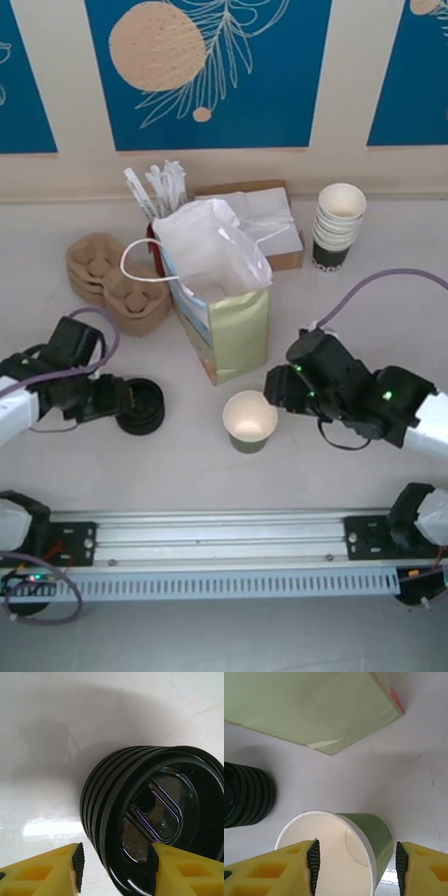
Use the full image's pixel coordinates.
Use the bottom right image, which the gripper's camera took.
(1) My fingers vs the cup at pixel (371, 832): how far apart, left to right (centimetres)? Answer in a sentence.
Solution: With respect to the gripper tips, the lateral displacement of the cup at pixel (371, 832) is 1.1 centimetres to the right.
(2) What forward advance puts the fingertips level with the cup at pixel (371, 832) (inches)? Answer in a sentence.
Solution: The forward offset of the cup at pixel (371, 832) from the gripper's fingertips along the tool axis is 2.4 inches.
